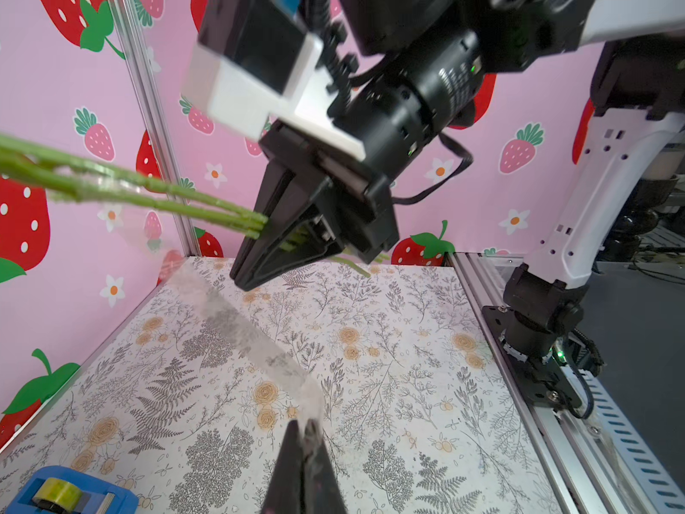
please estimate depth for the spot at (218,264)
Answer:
72.8 centimeters.
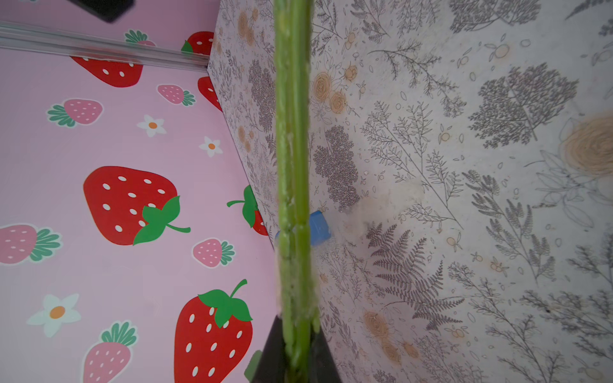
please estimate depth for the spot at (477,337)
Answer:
24.1 centimeters.
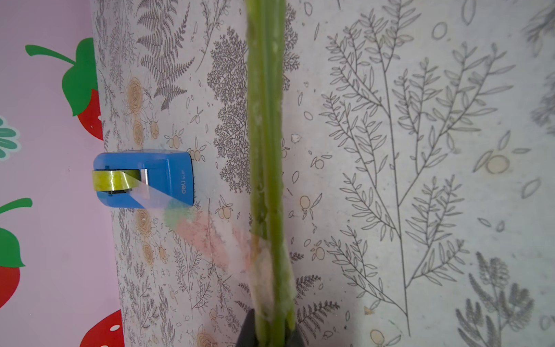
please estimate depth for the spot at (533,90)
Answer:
9.5 centimeters.
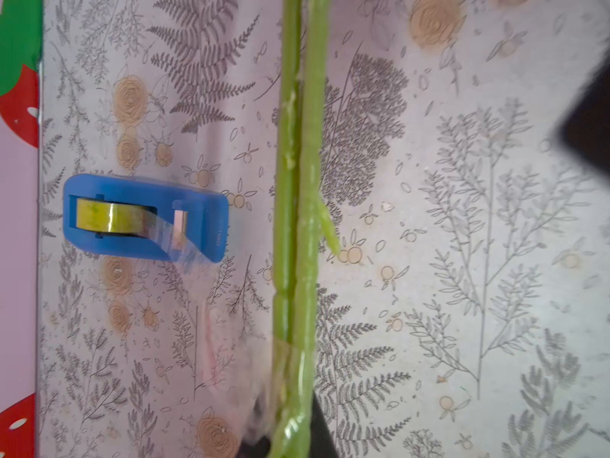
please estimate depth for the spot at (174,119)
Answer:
20.5 centimeters.
